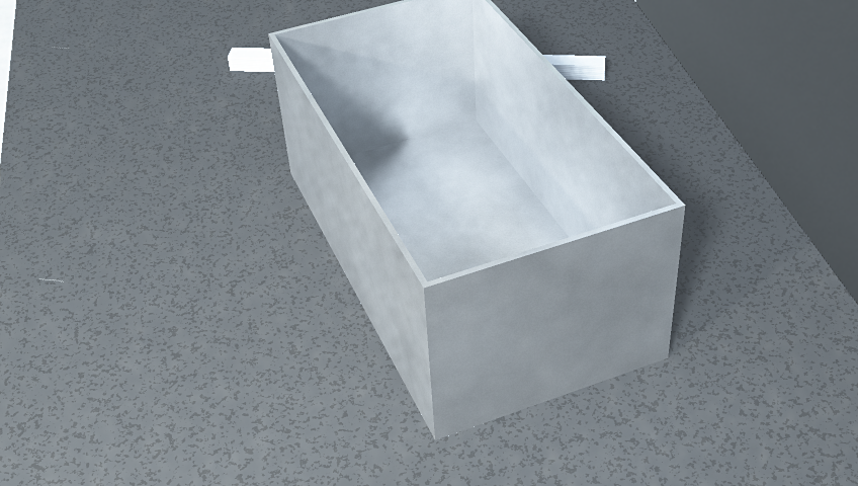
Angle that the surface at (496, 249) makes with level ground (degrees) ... 0°
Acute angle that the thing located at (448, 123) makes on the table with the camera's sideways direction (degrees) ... 68°
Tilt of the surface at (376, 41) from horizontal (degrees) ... 90°
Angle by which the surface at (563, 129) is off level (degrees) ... 90°
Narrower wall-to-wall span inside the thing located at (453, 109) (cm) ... 13.4 centimetres
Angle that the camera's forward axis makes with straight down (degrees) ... 50°
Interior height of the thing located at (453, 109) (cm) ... 10.6 centimetres
